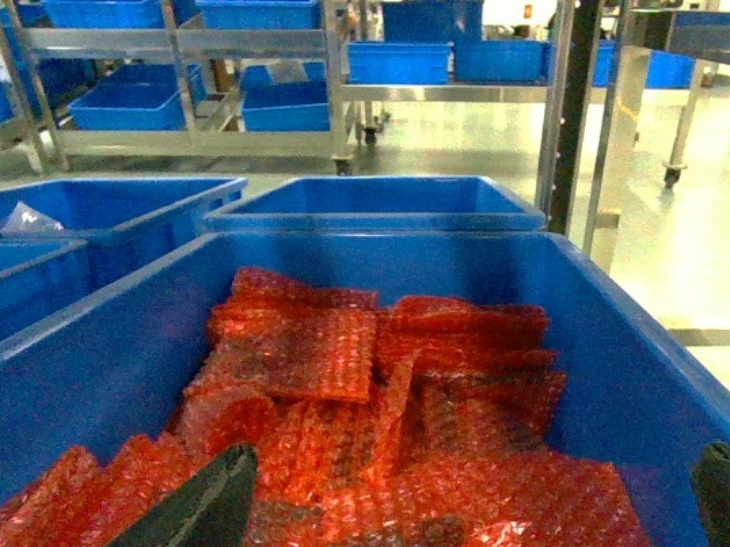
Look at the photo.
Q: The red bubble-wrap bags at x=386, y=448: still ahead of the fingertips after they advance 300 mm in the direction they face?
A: No
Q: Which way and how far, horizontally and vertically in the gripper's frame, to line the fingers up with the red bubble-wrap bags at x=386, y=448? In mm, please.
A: The gripper should go 33 mm to the left and 148 mm down.
